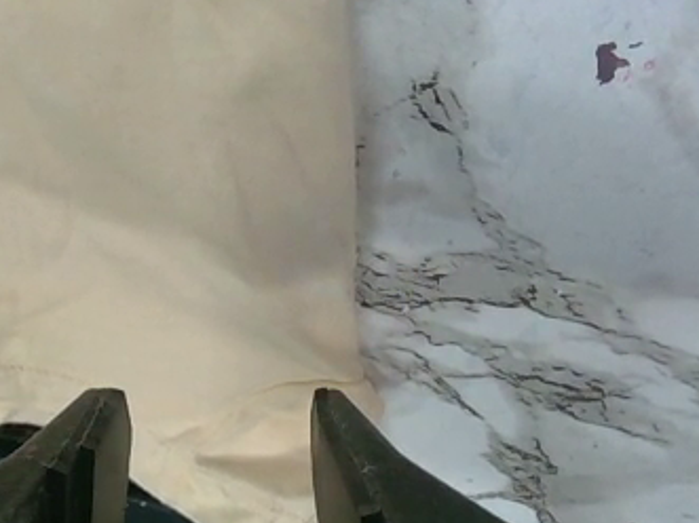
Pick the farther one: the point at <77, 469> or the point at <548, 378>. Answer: The point at <548, 378>.
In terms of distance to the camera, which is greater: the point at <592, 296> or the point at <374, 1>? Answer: The point at <592, 296>.
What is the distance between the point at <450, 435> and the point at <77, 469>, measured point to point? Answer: 5.1 inches.
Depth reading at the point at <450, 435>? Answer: 8.5 inches.
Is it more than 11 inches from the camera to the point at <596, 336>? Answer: No.
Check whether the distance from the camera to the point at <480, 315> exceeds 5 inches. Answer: Yes.
